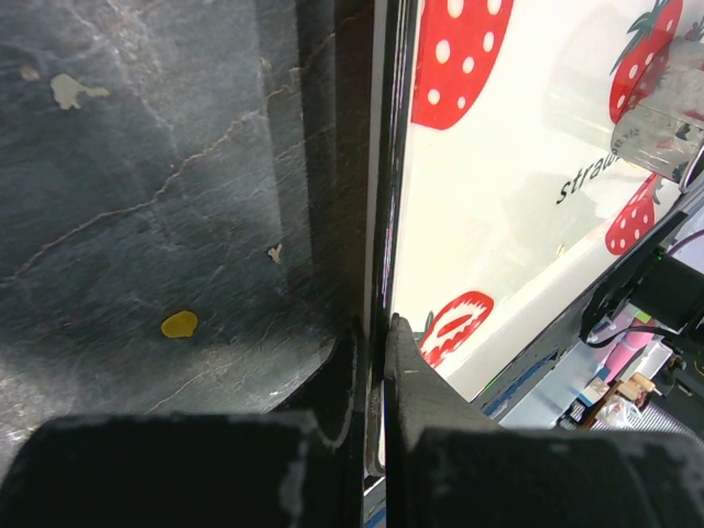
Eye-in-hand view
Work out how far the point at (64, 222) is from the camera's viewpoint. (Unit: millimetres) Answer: 74 millimetres
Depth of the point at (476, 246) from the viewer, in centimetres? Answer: 17.5 centimetres
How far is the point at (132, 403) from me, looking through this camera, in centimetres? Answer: 10.5 centimetres
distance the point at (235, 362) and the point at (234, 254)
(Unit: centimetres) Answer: 3.4 centimetres
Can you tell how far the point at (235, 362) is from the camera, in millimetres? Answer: 122 millimetres
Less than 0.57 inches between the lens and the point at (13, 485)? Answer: No
